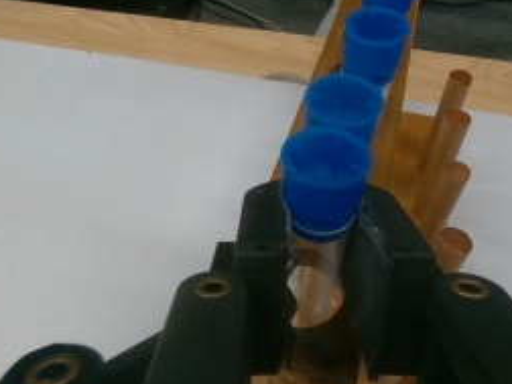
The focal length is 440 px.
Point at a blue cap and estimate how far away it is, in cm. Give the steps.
Location: (324, 153)
Opposite edges: (283, 184), (364, 184)
Size in the image = 364 - 283 = 81 px
True size ~ 1.4 cm
Depth = focal length * true size / size in the image = 440 * 1.4 / 81 = 7.6 cm
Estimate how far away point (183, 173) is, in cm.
25.4
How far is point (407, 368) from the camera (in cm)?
7.9
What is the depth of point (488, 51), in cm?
143.1
